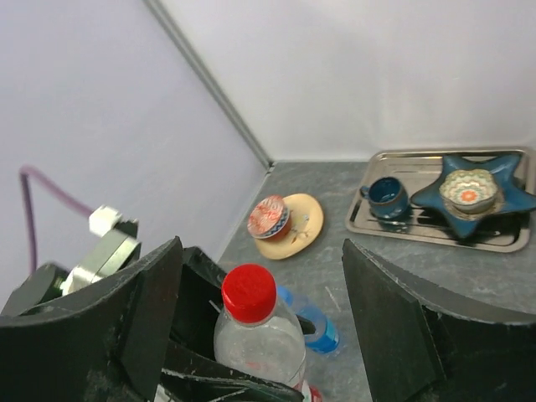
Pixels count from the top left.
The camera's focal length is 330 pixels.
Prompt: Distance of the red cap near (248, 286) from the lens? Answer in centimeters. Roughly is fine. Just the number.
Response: 19

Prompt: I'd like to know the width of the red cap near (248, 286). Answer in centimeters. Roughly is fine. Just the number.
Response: 3

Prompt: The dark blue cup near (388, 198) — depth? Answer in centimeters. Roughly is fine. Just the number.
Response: 75

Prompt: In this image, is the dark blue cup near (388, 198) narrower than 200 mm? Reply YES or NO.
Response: YES

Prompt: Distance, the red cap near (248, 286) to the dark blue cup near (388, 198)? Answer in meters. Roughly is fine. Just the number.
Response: 0.63

